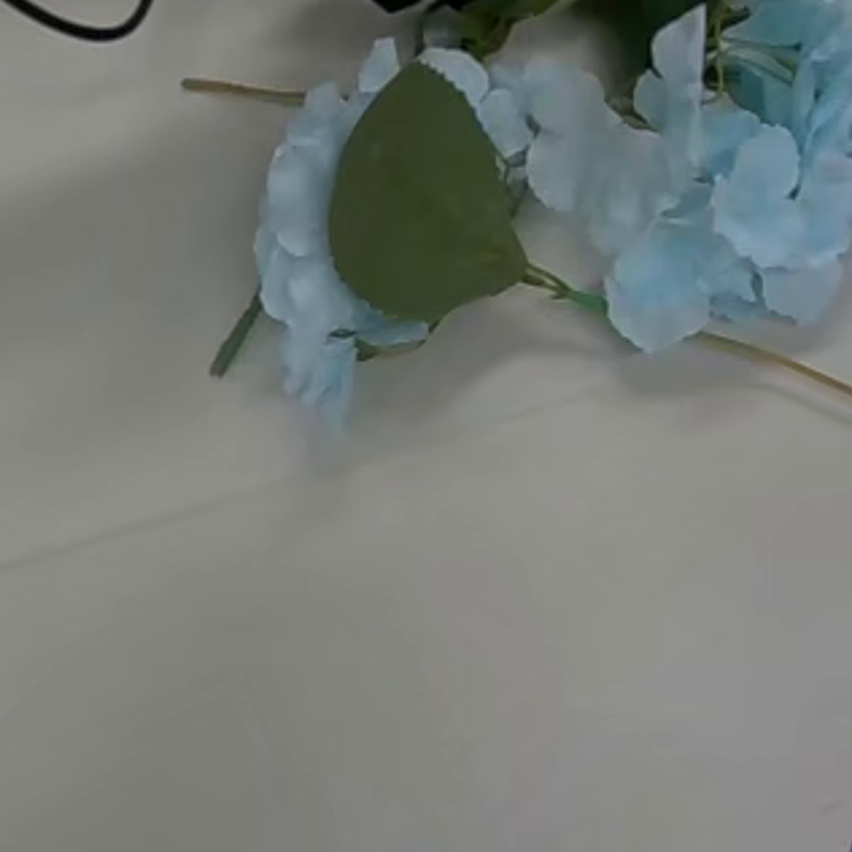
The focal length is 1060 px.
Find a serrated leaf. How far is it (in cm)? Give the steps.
Position in the image: (421, 206)
Endpoints: (370, 111), (459, 305)
Size in the image = √((459 - 370)² + (305 - 111)²) = 213 px
True size ≈ 7.9 cm
Depth = focal length · true size / size in the image = 1060 · 7.9 / 213 = 39.3 cm
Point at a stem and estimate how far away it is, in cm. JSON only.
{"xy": [200, 87], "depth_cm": 51.7}
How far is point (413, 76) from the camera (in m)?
0.37
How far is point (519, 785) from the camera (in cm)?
34.2
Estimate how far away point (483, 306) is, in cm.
43.0
